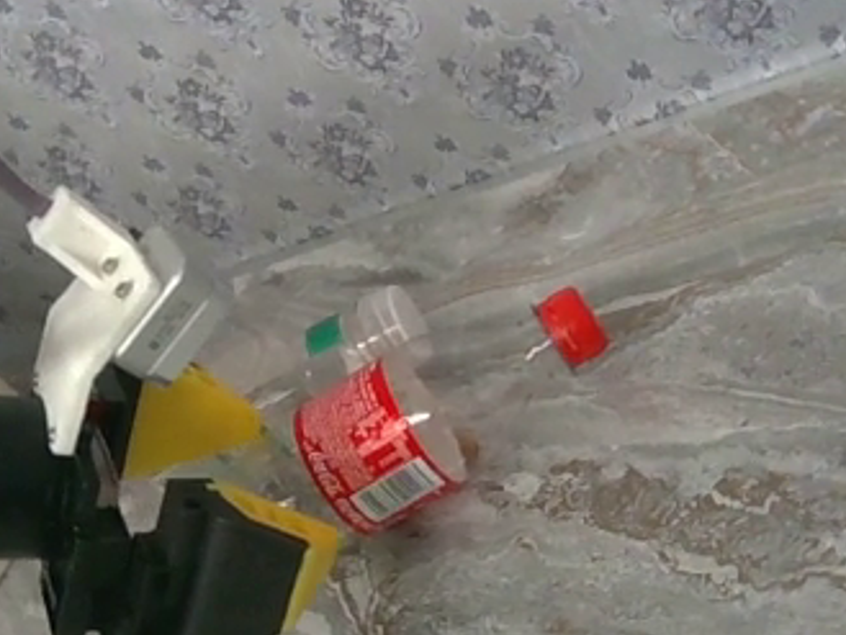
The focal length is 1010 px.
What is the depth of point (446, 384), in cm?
47.1
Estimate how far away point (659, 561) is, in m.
0.353
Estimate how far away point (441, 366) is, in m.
0.482
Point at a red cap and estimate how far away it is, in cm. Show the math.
Pixel: (572, 330)
Edges: (548, 295), (592, 358)
Size in the image = √((592 − 548)² + (358 − 295)²) = 77 px
Physical size ≈ 3.0 cm
Depth = focal length × physical size / size in the image = 1010 × 3.0 / 77 = 39.4 cm
